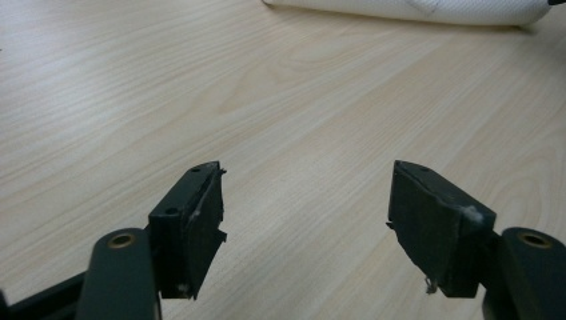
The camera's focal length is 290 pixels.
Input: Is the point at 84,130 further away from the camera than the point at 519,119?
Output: no
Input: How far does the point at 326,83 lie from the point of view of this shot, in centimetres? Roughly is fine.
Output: around 25 centimetres
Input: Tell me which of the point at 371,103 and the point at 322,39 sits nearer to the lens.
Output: the point at 371,103
